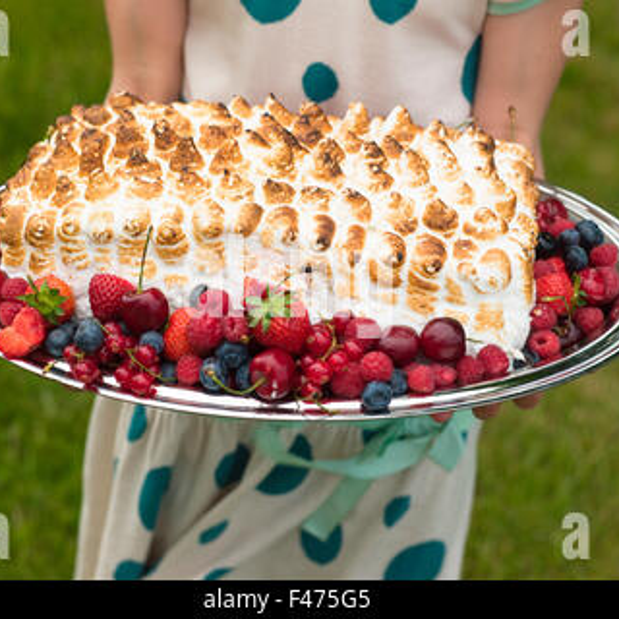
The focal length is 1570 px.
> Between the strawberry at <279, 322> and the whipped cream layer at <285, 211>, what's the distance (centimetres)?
about 7 cm
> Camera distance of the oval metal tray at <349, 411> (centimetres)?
about 90 cm
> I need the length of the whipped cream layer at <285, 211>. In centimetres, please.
about 32 cm
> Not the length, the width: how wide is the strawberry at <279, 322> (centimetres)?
about 3 cm
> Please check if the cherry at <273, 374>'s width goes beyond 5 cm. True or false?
false
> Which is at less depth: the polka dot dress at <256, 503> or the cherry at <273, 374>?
the cherry
